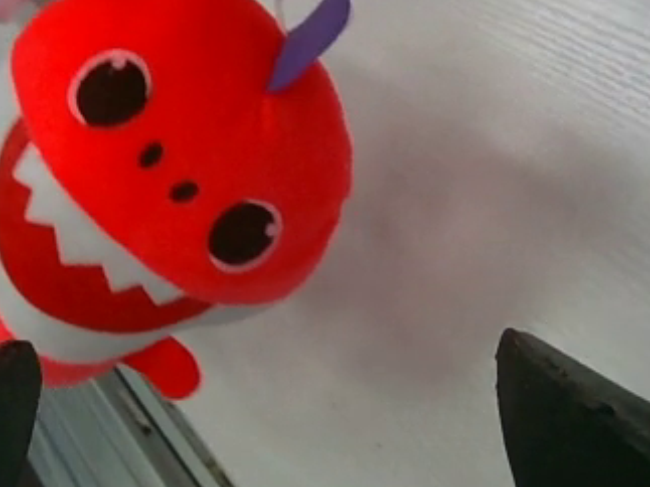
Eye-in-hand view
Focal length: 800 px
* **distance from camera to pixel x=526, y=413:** 0.13 meters.
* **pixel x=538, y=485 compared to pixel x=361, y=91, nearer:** Pixel x=538, y=485.
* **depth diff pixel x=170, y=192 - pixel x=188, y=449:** -0.22 meters.
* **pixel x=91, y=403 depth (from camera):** 0.49 meters.
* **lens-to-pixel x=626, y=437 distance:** 0.09 meters.
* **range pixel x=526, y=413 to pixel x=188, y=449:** 0.33 meters.
